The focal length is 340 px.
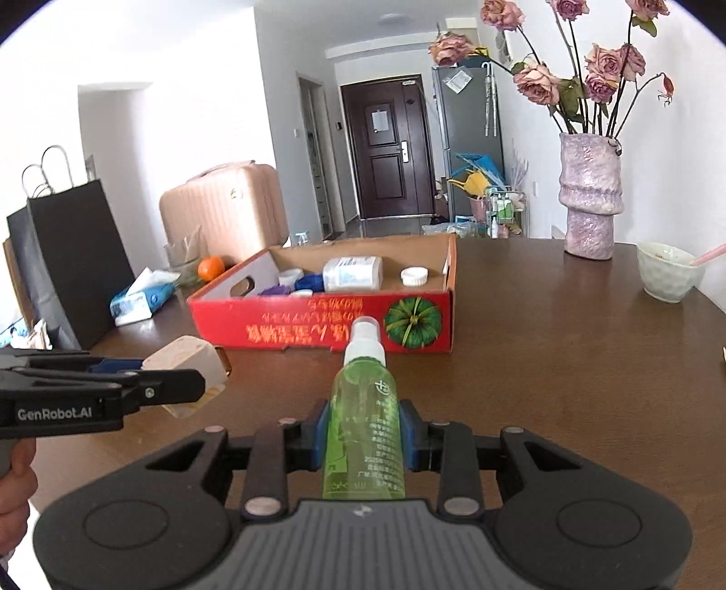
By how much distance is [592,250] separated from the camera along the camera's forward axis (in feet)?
1.690

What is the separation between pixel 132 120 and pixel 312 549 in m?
4.329

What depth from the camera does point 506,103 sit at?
2001 mm

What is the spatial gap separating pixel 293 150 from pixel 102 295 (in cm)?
291.4

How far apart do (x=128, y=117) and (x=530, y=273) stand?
4281mm

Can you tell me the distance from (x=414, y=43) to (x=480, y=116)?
6.547ft

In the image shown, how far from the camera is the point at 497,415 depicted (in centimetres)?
25.0

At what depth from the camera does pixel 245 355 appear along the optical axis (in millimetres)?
387

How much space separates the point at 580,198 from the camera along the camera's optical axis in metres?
0.482

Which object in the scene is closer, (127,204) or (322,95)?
(127,204)

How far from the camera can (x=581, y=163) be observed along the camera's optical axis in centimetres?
45.1

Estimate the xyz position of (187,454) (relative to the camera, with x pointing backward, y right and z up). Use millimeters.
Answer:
(-77, -47, -34)

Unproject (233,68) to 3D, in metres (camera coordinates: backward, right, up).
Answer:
(-2.186, -1.173, 2.317)

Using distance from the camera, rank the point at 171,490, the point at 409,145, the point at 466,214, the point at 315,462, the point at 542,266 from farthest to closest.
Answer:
1. the point at 409,145
2. the point at 466,214
3. the point at 542,266
4. the point at 315,462
5. the point at 171,490

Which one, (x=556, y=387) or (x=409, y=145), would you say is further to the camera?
(x=409, y=145)

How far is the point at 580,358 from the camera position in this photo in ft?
0.953

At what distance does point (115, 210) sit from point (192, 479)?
15.173 feet

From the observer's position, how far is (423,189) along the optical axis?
14.631ft

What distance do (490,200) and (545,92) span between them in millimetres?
1686

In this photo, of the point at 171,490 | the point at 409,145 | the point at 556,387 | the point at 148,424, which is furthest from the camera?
the point at 409,145

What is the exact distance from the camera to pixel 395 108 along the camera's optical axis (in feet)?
13.010

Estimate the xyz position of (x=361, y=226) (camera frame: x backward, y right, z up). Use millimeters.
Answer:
(-4496, -42, 1391)

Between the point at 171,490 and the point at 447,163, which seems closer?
the point at 171,490
